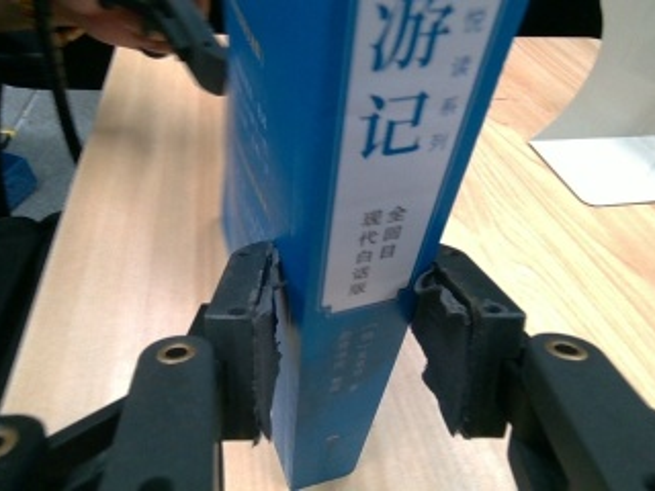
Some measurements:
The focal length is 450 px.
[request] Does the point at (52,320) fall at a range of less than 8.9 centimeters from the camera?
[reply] No
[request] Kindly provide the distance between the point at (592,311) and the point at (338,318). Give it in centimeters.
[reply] approx 22.4 centimeters
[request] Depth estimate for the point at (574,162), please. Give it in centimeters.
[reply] Roughly 36.6 centimeters.
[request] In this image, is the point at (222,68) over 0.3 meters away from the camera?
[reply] No
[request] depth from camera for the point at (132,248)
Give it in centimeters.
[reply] It's about 25.7 centimeters away.
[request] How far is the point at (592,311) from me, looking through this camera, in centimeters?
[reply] 25.8 centimeters, roughly.
